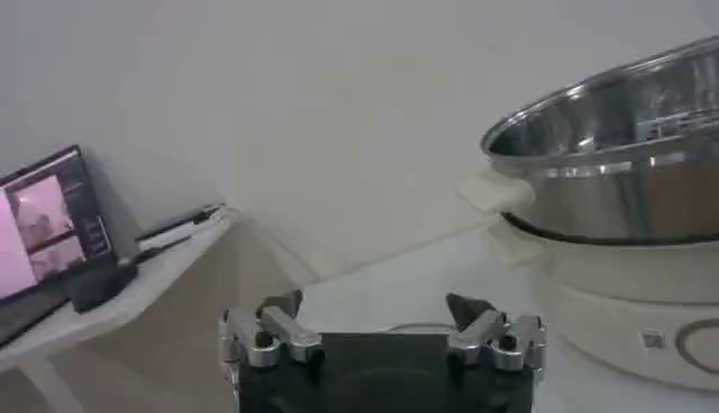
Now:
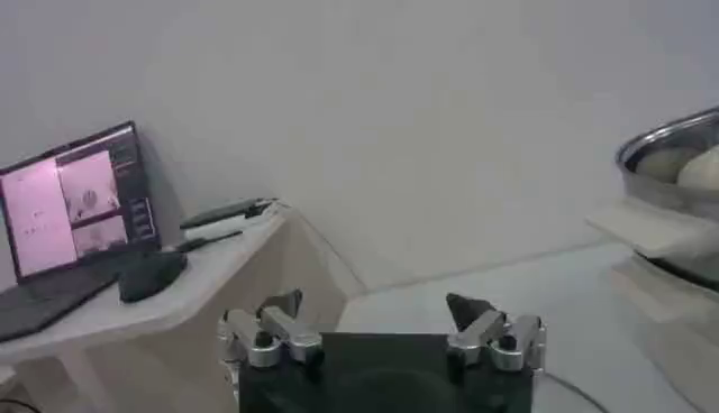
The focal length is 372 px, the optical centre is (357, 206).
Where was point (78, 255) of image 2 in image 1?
[37, 278]
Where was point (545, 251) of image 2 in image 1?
[470, 225]
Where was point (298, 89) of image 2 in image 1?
[230, 100]
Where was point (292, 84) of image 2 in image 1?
[224, 97]
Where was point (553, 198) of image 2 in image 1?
[469, 176]
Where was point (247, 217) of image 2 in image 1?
[196, 223]
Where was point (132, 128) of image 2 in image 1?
[77, 152]
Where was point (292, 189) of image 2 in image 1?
[237, 193]
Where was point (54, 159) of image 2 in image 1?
[3, 189]
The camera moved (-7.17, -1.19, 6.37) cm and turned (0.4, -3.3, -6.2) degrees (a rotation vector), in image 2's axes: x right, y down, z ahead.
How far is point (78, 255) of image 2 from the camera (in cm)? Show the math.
Match in image 1: (37, 278)
Lens distortion: small
With the camera's turn undone = (37, 278) rotated by (-0.4, 3.3, 6.2) degrees = (67, 245)
Shift in x = 67 − 78 = -11 px
Pixels from centre = 67 − 357 = -290 px
Depth = (focal length × move right − pixels from centre × move ahead) / shift = (372 × (-7.17) − (-290) × 6.37) / (-11) = (-2667.24 − (-1847.3)) / (-11) = -819.94 / (-11) = 74.5 cm
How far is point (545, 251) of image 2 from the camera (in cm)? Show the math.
Match in image 1: (470, 225)
Lens distortion: small
With the camera's turn undone = (470, 225) rotated by (-0.4, 3.3, 6.2) degrees = (491, 242)
Shift in x = 491 − 545 = -54 px
Pixels from centre = 491 − 357 = 134 px
Depth = (focal length × move right − pixels from centre × move ahead) / shift = (372 × (-7.17) − 134 × 6.37) / (-54) = (-2667.24 − 853.58) / (-54) = -3520.82 / (-54) = 65.2 cm
